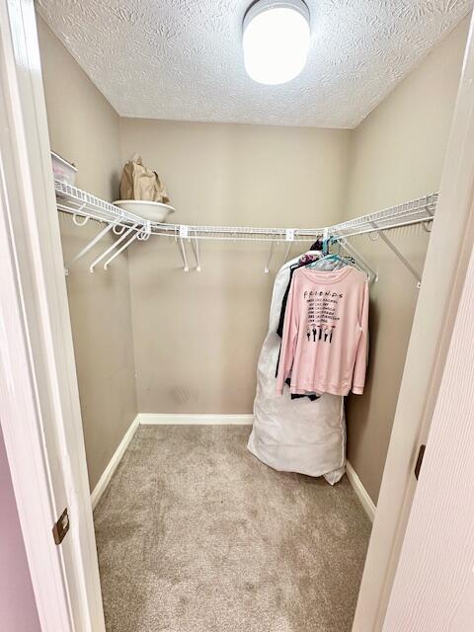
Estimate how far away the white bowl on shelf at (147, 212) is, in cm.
166.7
